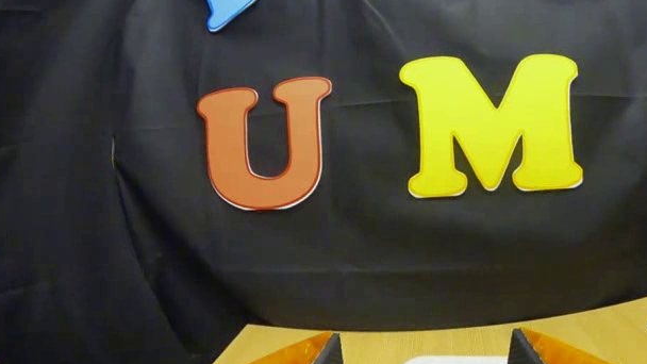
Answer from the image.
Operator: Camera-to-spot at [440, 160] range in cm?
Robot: 56
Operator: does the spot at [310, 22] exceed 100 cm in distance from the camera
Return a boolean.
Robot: False
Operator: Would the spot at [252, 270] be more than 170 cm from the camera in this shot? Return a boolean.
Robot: False
